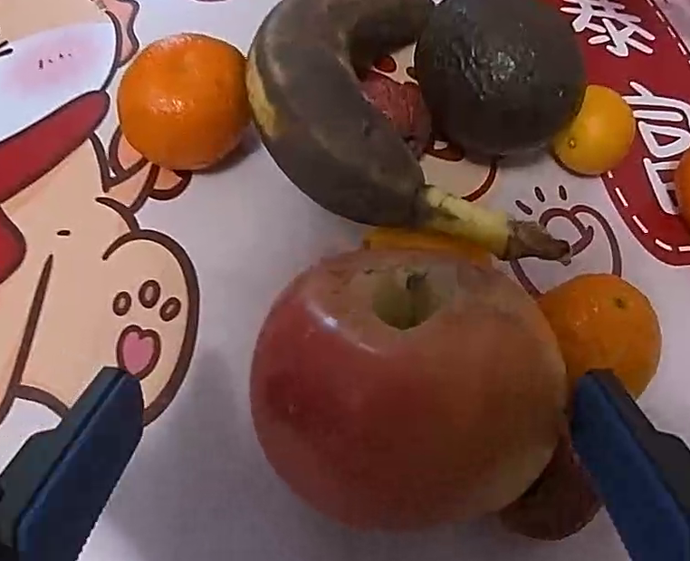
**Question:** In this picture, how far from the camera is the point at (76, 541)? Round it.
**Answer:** 8 cm

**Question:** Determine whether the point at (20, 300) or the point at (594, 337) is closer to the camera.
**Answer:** the point at (594, 337)

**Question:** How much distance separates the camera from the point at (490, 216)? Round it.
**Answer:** 14 cm

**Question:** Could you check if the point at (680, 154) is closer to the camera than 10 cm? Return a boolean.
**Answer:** false

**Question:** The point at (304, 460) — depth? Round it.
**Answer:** 10 cm

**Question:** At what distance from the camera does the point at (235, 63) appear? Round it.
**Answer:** 16 cm

